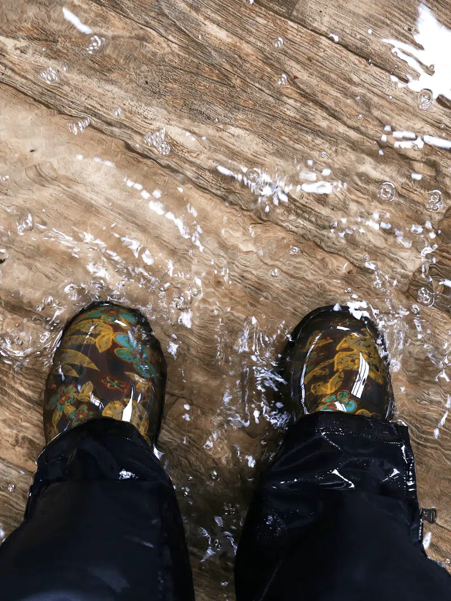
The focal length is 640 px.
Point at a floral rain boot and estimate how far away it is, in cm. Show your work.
Location: (106, 372)
Edge pixels: (47, 442), (141, 315)
Apparent size = sqrt((141 - 47)^2 + (442 - 315)^2) = 158 px
Real size: about 14.0 cm
Distance from the camera = focal length * real size / apparent size = 640 * 14.0 / 158 = 56.7 cm
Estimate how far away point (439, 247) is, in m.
0.598
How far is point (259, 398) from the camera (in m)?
0.586
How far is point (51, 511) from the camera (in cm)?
46.0
